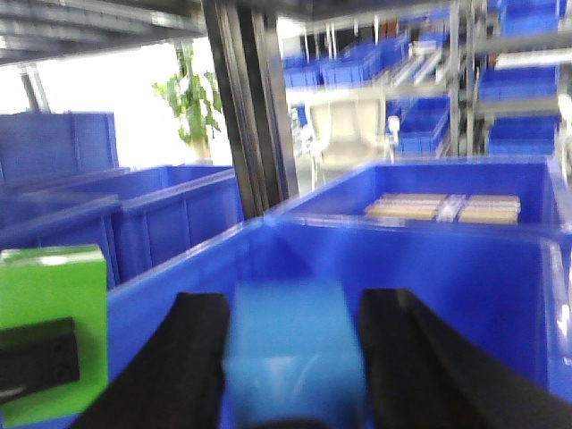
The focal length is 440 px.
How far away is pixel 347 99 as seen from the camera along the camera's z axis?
200.8 cm

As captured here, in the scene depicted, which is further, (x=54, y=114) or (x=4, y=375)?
(x=54, y=114)

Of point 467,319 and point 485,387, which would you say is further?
point 467,319

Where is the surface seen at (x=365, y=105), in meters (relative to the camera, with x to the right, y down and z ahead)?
(0.352, -0.430, 1.996)

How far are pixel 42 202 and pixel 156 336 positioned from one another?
719mm

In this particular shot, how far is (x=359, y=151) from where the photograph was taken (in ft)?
7.126

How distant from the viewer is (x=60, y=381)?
18.0 cm

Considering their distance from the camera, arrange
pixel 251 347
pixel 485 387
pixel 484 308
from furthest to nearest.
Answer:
pixel 484 308
pixel 251 347
pixel 485 387

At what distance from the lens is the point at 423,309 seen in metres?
0.101

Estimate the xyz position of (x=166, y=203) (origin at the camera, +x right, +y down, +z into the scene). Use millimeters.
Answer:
(-198, 3, 729)

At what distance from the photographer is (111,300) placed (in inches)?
14.14

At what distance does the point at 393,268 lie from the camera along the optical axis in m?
0.486

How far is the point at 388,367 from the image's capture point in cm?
8.4

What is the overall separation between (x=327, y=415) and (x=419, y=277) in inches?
16.07

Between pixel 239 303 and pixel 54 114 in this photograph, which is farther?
pixel 54 114

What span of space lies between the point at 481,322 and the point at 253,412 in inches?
16.75

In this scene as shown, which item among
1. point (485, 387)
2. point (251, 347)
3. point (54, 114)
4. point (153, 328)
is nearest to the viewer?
point (485, 387)

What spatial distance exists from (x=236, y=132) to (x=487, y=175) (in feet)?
1.522

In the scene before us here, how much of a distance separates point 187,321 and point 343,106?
200.2 cm

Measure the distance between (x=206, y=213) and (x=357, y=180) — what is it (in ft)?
0.940

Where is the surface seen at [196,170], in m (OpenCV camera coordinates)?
(-0.219, -0.075, 1.069)

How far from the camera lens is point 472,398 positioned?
0.226 ft

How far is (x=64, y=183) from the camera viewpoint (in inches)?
37.04
